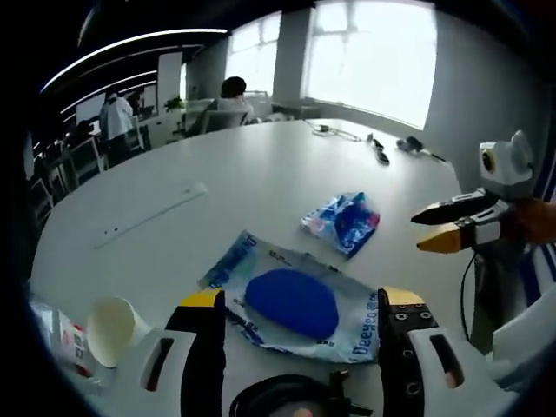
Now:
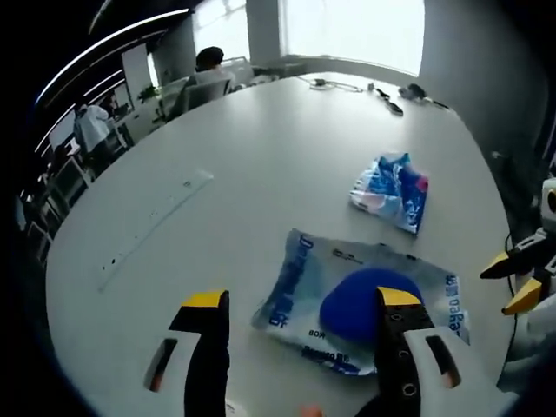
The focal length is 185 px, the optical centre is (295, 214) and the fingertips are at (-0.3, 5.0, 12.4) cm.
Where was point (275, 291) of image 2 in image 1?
[219, 266]
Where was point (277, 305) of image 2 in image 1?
[218, 275]
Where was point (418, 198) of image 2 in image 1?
[363, 229]
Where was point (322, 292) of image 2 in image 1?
[251, 275]
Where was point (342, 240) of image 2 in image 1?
[280, 246]
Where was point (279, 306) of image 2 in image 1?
[219, 276]
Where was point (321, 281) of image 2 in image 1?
[252, 268]
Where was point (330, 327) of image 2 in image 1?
[252, 302]
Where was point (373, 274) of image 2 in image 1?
[295, 273]
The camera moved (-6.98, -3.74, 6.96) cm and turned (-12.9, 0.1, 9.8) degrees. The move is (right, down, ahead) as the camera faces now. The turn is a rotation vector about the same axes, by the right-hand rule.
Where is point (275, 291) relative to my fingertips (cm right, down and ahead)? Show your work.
In image 1: (219, 266)
Lens distortion: small
Without the rotation = (219, 266) rotated by (12.9, -0.1, -9.8) degrees = (228, 235)
Disparity in y = 235 - 291 = -56 px
Pixels from centre = 235 - 214 = 21 px
Depth = (focal length * move down - pixels from centre * move ahead) / disparity = (185 * (-3.74) - 21 * 6.96) / (-56) = (-691.9 - 146.16) / (-56) = -838.06 / (-56) = 15.0 cm
Right of the camera: about -1.7 cm
Down from the camera: about 6.8 cm
Offset = (right, down, depth) - fingertips = (-1.7, 6.8, 15.0) - (-0.3, 5.0, 12.4) = (-1.4, 1.8, 2.6) cm
Between the fingers? no
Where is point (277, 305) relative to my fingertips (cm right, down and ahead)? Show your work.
In image 1: (218, 275)
Lens distortion: small
Without the rotation = (218, 275) rotated by (12.9, -0.1, -9.8) degrees = (229, 243)
Disparity in y = 243 - 305 = -62 px
Pixels from centre = 243 - 214 = 29 px
Depth = (focal length * move down - pixels from centre * move ahead) / disparity = (185 * (-3.74) - 29 * 6.96) / (-62) = (-691.9 - 201.84) / (-62) = -893.74 / (-62) = 14.4 cm
Right of the camera: about -1.6 cm
Down from the camera: about 7.8 cm
Offset = (right, down, depth) - fingertips = (-1.6, 7.8, 14.4) - (-0.3, 5.0, 12.4) = (-1.3, 2.8, 2.0) cm
Between the fingers? no
